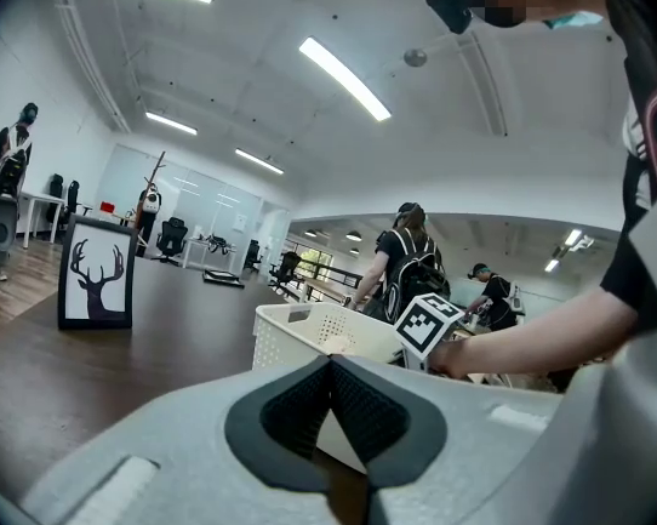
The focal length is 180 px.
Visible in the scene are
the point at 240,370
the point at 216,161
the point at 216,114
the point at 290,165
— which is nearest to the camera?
the point at 240,370

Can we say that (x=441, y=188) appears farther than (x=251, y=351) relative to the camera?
Yes

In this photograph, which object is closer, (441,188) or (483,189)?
(483,189)

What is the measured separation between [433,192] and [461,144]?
0.891 m

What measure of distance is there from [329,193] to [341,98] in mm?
2200

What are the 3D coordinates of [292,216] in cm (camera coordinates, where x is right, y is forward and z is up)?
(-106.6, 532.5, 137.5)

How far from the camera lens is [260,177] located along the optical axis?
4639 millimetres

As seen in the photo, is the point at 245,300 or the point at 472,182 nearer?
the point at 245,300

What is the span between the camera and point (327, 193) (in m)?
4.371

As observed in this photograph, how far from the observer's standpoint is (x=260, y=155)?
4.420 metres

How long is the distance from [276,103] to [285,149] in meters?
1.358

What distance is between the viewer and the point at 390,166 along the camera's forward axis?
10.101 feet

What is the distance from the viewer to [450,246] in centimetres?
405.9

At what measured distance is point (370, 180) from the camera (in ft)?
11.208

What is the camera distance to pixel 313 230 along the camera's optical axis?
527.2 cm

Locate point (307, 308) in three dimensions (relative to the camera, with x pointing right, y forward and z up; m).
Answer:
(-0.044, 0.372, -0.096)

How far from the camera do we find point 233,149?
405.8cm

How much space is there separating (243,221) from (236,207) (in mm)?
383

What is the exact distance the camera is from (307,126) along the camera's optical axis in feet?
10.405

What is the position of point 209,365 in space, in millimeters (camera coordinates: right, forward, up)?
(-217, 272, -185)

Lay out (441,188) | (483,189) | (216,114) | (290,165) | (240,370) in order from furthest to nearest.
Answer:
(290,165) → (216,114) → (441,188) → (483,189) → (240,370)

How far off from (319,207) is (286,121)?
211.3 centimetres

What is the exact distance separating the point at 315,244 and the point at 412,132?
3694 mm
